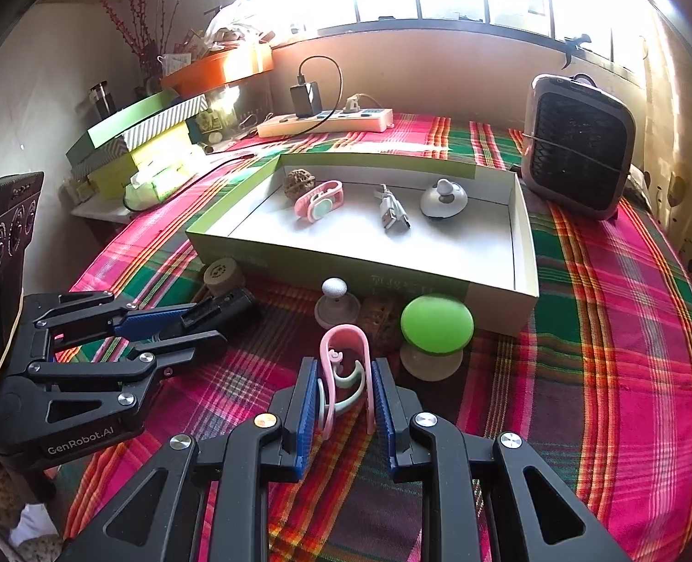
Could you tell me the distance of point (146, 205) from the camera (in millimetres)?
338

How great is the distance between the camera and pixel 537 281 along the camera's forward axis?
0.393 feet

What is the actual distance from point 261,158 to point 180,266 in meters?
0.238

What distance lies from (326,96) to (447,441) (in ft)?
2.316

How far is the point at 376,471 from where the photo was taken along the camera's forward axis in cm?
10.4

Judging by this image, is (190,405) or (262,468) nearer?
(262,468)

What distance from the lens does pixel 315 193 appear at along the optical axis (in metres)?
0.245

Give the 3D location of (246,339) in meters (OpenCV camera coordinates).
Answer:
(-0.061, 0.036, 0.164)

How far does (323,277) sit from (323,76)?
0.612m

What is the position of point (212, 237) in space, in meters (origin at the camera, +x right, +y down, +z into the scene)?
(-0.095, -0.032, 0.185)

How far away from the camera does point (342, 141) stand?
0.382 meters

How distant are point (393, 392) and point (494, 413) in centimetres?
6.8

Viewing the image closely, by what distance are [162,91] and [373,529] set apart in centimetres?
76.3

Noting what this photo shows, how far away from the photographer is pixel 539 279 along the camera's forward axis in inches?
6.50

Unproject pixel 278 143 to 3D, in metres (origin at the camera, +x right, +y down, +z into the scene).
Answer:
(-0.116, -0.238, 0.438)

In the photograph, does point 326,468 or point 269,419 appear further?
point 326,468

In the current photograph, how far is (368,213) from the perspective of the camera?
0.235 m

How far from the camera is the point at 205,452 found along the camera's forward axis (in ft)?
0.199

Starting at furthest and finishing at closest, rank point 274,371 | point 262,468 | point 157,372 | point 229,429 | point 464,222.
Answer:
1. point 464,222
2. point 274,371
3. point 229,429
4. point 157,372
5. point 262,468

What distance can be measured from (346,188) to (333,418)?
221 mm

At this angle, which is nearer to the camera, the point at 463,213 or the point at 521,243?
the point at 521,243

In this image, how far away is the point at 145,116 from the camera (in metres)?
0.404

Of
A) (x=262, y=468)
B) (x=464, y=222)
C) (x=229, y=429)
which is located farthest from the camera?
(x=464, y=222)
